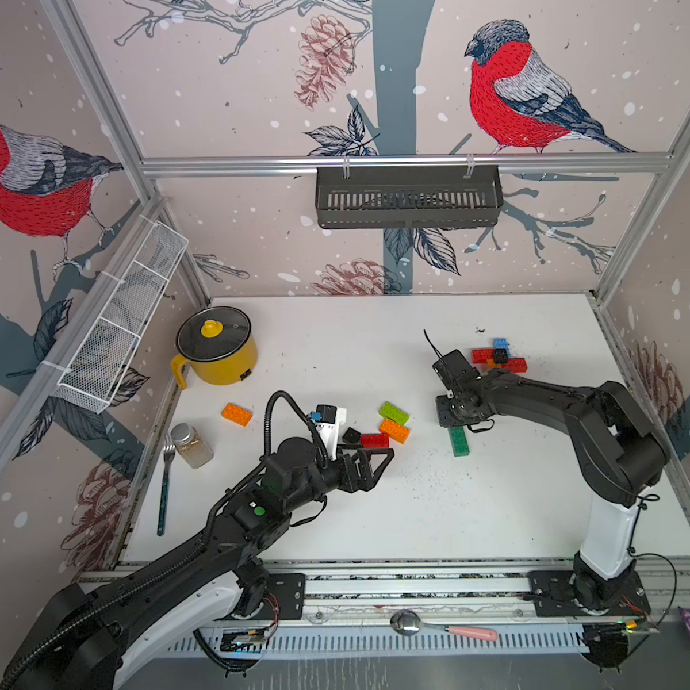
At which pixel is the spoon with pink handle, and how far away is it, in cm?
(402, 622), 73.5 cm
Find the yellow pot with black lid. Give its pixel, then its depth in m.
(216, 344), 0.986 m
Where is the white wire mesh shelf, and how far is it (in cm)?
(94, 364), 81.1 cm
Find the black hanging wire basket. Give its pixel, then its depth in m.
(354, 197), 1.078 m
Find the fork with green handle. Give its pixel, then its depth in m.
(168, 452), 0.925 m
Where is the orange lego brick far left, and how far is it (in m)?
(244, 418), 0.968 m
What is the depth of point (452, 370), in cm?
78.6
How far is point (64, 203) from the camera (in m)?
0.761
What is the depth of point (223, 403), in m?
1.005
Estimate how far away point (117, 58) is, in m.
0.790
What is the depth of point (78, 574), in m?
0.773
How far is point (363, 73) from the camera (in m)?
0.835
